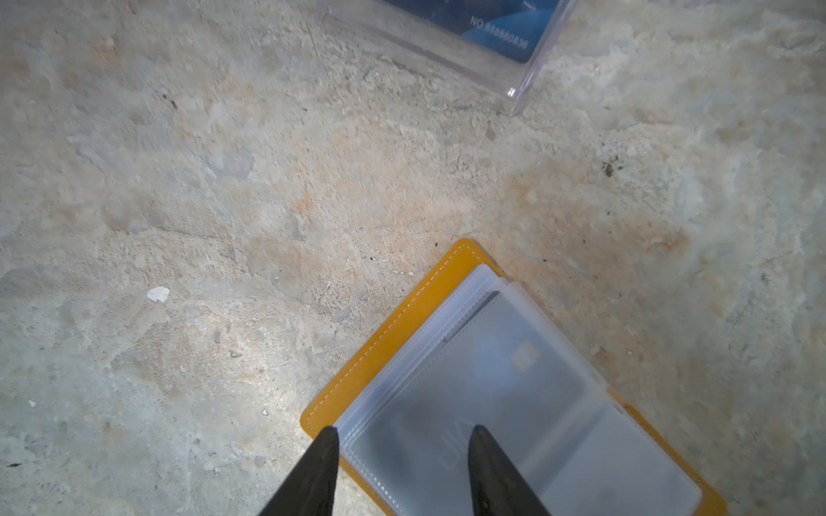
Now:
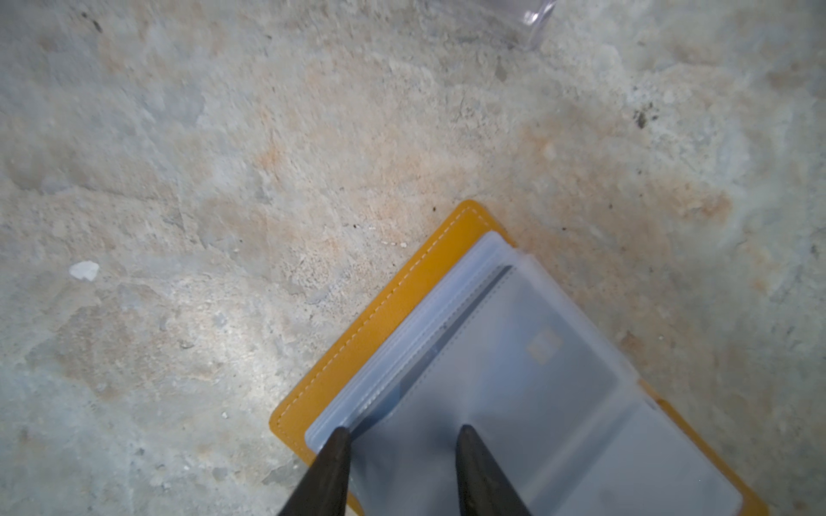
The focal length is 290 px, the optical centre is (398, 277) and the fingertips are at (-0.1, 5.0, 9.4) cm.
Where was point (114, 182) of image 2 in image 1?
[183, 224]
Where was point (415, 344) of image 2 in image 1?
[421, 355]
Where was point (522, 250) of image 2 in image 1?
[508, 279]
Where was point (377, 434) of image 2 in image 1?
[389, 430]
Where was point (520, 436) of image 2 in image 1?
[507, 433]
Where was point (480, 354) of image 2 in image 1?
[472, 364]
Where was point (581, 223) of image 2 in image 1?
[559, 255]
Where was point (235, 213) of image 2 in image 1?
[276, 248]
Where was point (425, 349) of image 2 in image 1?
[429, 359]
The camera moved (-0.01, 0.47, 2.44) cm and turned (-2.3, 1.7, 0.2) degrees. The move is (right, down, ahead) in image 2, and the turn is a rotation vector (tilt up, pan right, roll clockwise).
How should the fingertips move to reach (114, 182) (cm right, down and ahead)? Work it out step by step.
Same point in image 1: (183, 224)
Lens distortion: small
Corrected for the turn = (183, 224) rotated by (2.3, -1.7, -0.2) degrees = (167, 211)
Parallax in x = 167 - 114 = 53 px
Pixels from centre = 167 - 398 = -231 px
Depth = (focal length × move right - pixels from centre × move ahead) / parallax = (290 × (-0.01) - (-231) × 2.44) / 53 = (-2.9 - (-563.64)) / 53 = 560.74 / 53 = 10.6 cm
Right of the camera ≈ -10.4 cm
Down from the camera ≈ -3.3 cm
From the fingertips = (right, down, depth) - fingertips = (-10.4, -3.3, 10.6) - (-0.1, 5.0, 9.4) = (-10.3, -8.3, 1.2) cm
Between the fingers? no
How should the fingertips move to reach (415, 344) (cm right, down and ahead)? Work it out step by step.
Same point in image 1: (421, 355)
Lens distortion: small
Corrected for the turn = (421, 355) rotated by (2.3, -1.7, -0.2) degrees = (412, 342)
Parallax in x = 412 - 415 = -3 px, too small to triangulate
Depth ≈ 10.0 cm
Right of the camera = (x - centre x) × depth / focal length = (415 - 398) × 10.0 / 290 = 0.6 cm
Down from the camera = (y - centre y) × depth / focal length = (344 - 277) × 10.0 / 290 = 2.3 cm
From the fingertips = (right, down, depth) - fingertips = (0.6, 2.3, 10.0) - (-0.1, 5.0, 9.4) = (0.7, -2.7, 0.6) cm
Between the fingers? no
